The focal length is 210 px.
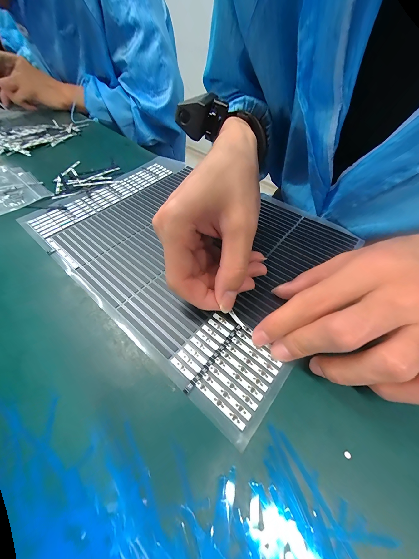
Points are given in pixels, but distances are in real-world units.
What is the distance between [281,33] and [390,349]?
0.283 metres

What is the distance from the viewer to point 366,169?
18.5 centimetres

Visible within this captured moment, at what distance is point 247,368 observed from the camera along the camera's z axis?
5.61 inches

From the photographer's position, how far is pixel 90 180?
0.950ft

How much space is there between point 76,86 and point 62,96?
0.040 metres

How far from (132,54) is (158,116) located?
0.105 metres

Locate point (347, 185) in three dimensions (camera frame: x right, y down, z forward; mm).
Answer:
(138, -93, 208)

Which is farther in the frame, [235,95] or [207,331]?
[235,95]

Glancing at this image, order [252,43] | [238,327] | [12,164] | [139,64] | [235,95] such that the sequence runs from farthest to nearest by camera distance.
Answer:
[139,64] > [12,164] > [235,95] > [252,43] > [238,327]

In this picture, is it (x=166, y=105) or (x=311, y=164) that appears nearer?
(x=311, y=164)

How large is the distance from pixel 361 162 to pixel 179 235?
0.183m

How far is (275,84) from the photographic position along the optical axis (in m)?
0.226

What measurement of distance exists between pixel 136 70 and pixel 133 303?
1.734ft

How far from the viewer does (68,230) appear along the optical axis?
9.04 inches

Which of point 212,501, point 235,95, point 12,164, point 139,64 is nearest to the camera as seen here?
point 212,501

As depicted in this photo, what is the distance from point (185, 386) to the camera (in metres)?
0.135

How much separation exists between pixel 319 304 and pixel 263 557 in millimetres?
122

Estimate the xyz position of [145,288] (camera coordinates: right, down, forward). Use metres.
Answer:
(-0.056, 0.008, 0.185)

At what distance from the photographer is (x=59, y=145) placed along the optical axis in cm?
37.2

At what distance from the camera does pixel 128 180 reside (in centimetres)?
29.0

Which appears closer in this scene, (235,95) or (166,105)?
(235,95)

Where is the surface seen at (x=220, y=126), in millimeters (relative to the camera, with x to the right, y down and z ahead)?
(12, -167, 228)

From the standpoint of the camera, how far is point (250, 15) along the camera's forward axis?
19.1cm
